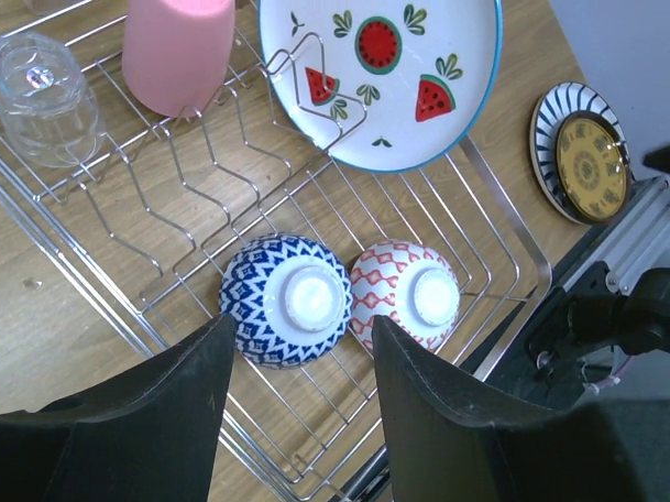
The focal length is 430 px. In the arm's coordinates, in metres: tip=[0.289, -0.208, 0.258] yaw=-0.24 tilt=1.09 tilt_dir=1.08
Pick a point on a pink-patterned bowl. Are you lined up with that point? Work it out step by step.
Pink-patterned bowl: at (402, 280)
Where the gripper would land, going straight down: (192, 331)
Error right in the picture ≈ 0.161 m
Error up in the picture ≈ 0.044 m
Picture right, in the arm's axes = (cos(yaw), sin(yaw)) = (cos(-0.24), sin(-0.24)) = (0.971, -0.238)
Picture up, in the arm's axes = (-sin(yaw), cos(yaw)) = (0.238, 0.971)
Move = error right × picture right + error up × picture up = 0.161 × (0.971, -0.238) + 0.044 × (0.238, 0.971) = (0.167, 0.004) m
New position = tip + move = (0.289, -0.208) + (0.167, 0.004) = (0.456, -0.204) m
Length of the move = √(0.167² + 0.004²) = 0.167 m
Lined up (within 0.02 m)? 0.167 ≥ 0.02, so no
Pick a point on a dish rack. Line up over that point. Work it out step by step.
Dish rack: at (143, 225)
Where the gripper would land, going straight down: (192, 331)
Error right in the picture ≈ -0.044 m
Error up in the picture ≈ 0.087 m
Picture right, in the arm's axes = (cos(yaw), sin(yaw)) = (cos(-0.24), sin(-0.24)) = (0.971, -0.238)
Picture up, in the arm's axes = (-sin(yaw), cos(yaw)) = (0.238, 0.971)
Move = error right × picture right + error up × picture up = -0.044 × (0.971, -0.238) + 0.087 × (0.238, 0.971) = (-0.022, 0.095) m
New position = tip + move = (0.289, -0.208) + (-0.022, 0.095) = (0.267, -0.113) m
Length of the move = √((-0.022)² + 0.095²) = 0.098 m
Lined up to begin with (within 0.02 m)? 0.098 ≥ 0.02, so no
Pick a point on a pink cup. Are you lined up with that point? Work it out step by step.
Pink cup: at (177, 44)
Where the gripper would land, going straight down: (192, 331)
Error right in the picture ≈ -0.036 m
Error up in the picture ≈ 0.177 m
Picture right, in the arm's axes = (cos(yaw), sin(yaw)) = (cos(-0.24), sin(-0.24)) = (0.971, -0.238)
Picture up, in the arm's axes = (-sin(yaw), cos(yaw)) = (0.238, 0.971)
Move = error right × picture right + error up × picture up = -0.036 × (0.971, -0.238) + 0.177 × (0.238, 0.971) = (0.007, 0.180) m
New position = tip + move = (0.289, -0.208) + (0.007, 0.180) = (0.296, -0.028) m
Length of the move = √(0.007² + 0.180²) = 0.180 m
Lined up (within 0.02 m)? 0.180 ≥ 0.02, so no
